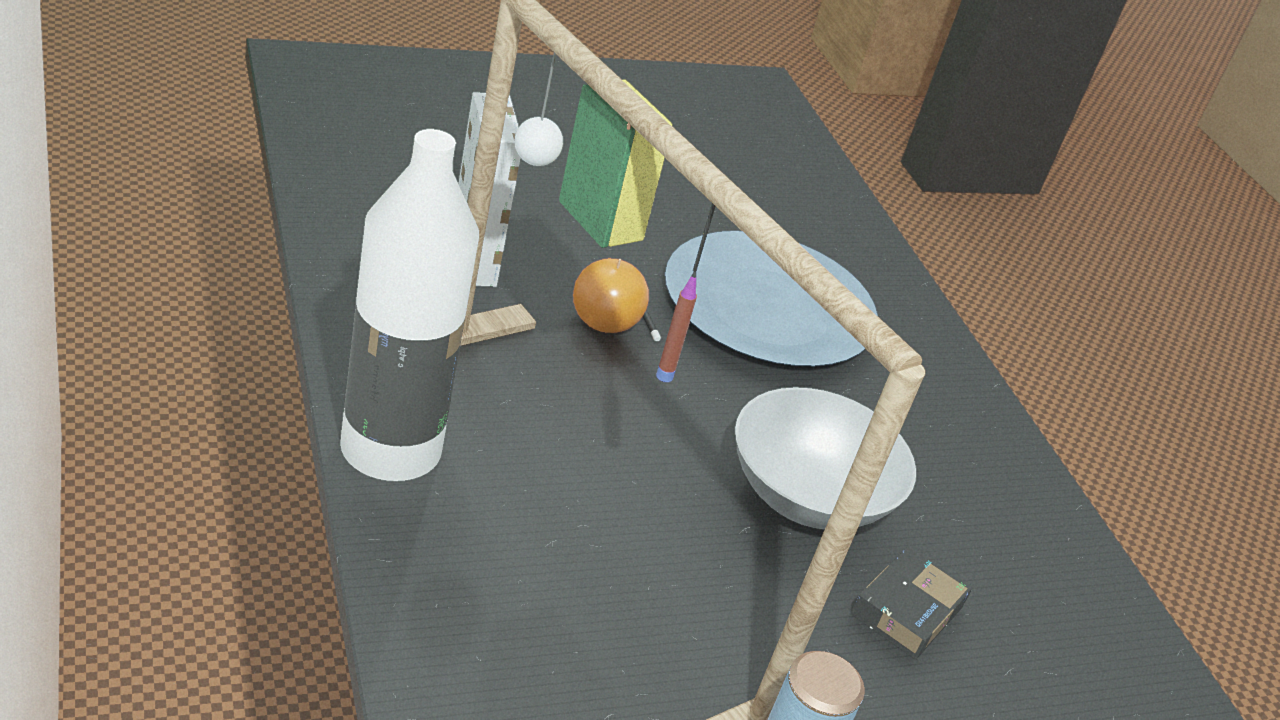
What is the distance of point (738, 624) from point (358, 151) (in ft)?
2.42

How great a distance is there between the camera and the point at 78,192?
2536 mm

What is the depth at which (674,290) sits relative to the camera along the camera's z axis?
1.50 meters

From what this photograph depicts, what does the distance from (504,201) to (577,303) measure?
12.3 centimetres

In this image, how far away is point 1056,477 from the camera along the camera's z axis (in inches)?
55.83

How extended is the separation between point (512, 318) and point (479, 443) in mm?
176

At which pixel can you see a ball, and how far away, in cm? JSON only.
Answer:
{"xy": [538, 141], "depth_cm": 116.8}

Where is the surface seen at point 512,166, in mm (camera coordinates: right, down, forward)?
(-122, -186, 1375)

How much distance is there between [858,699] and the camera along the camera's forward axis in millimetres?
968

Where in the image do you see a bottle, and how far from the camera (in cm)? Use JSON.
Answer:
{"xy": [409, 317], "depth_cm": 111.2}

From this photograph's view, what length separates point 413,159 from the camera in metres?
1.07

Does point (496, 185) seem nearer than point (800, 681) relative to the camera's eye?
No

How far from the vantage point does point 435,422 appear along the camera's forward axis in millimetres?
1201

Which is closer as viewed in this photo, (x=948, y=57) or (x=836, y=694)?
(x=836, y=694)

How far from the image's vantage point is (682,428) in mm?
1355

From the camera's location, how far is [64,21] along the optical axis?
2.98 metres

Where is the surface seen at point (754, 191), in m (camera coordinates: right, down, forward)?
(0.138, -0.203, 1.724)

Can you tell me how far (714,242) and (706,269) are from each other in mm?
46

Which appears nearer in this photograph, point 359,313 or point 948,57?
point 359,313
